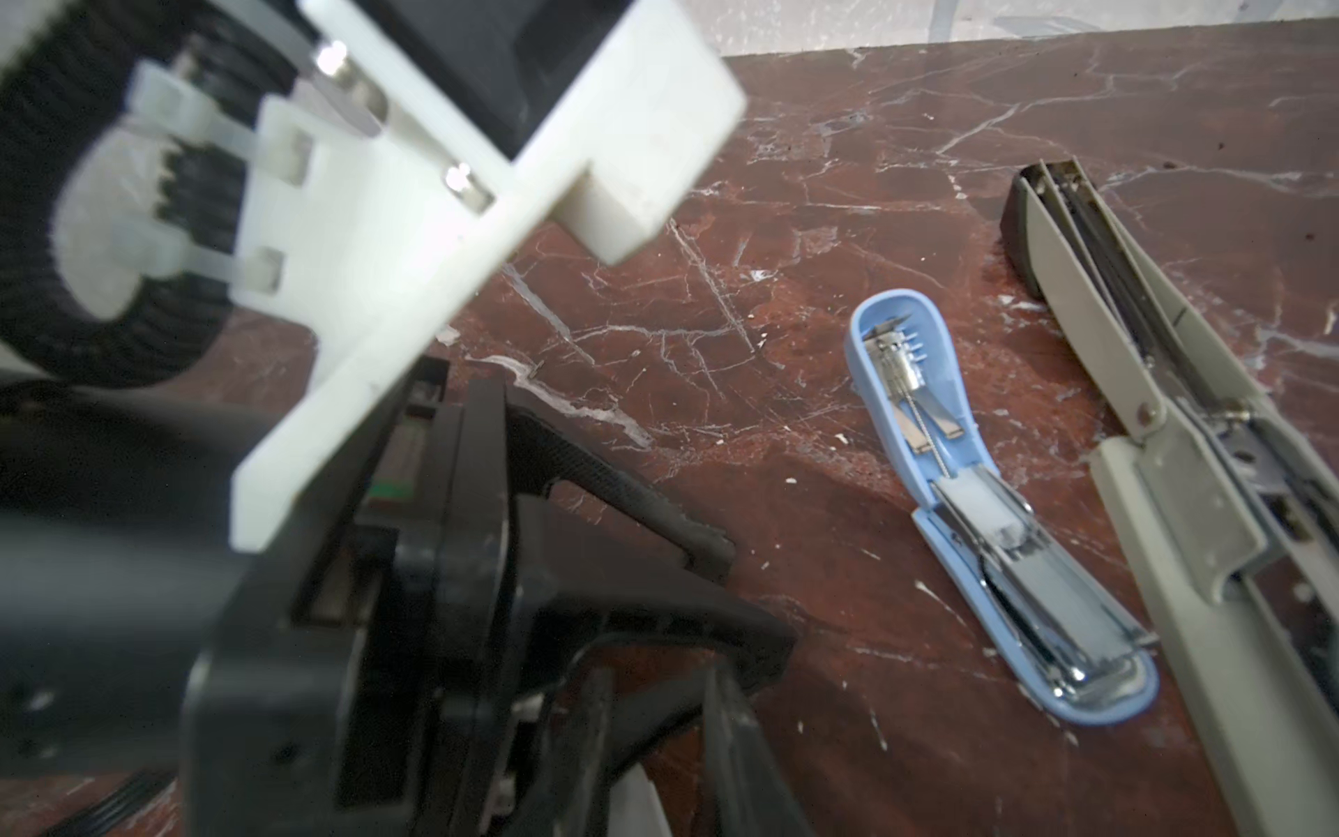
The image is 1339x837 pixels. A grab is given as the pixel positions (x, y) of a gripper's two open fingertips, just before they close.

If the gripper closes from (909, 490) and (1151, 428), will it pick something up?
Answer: No

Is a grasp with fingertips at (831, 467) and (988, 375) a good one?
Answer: Yes

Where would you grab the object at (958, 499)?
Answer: [[891, 543], [1033, 488]]

